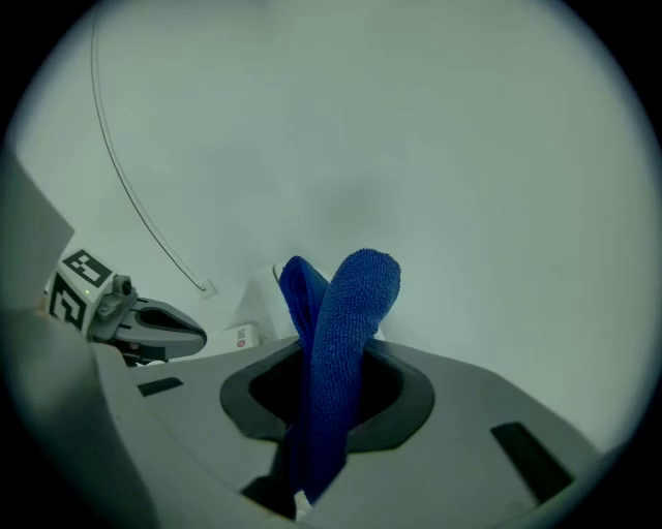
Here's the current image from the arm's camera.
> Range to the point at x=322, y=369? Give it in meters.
The point at x=322, y=369 sits 0.068 meters from the camera.
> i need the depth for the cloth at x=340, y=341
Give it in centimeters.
Looking through the camera, the cloth at x=340, y=341 is about 7.2 centimeters away.
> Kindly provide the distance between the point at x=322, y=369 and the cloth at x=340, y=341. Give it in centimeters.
The distance of the point at x=322, y=369 from the cloth at x=340, y=341 is about 1.7 centimeters.
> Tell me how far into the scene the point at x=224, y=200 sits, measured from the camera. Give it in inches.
Seen from the camera, the point at x=224, y=200 lies at a depth of 23.0 inches.
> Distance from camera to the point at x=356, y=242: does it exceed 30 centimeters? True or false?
True
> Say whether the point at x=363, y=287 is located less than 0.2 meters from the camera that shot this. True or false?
True
